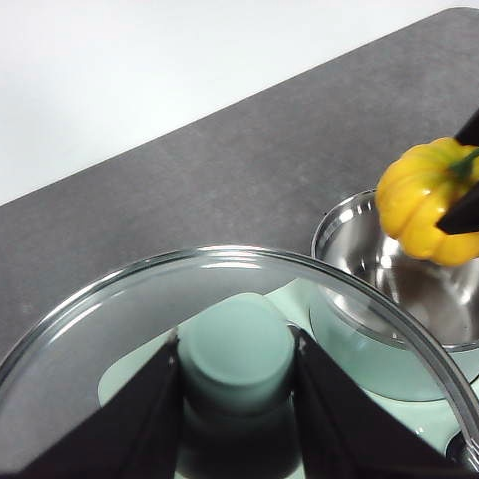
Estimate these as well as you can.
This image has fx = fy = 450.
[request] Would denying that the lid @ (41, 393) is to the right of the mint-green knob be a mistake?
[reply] no
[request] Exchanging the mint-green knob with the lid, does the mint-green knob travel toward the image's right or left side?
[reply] left
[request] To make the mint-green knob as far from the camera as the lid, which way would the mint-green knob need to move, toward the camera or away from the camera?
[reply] away from the camera
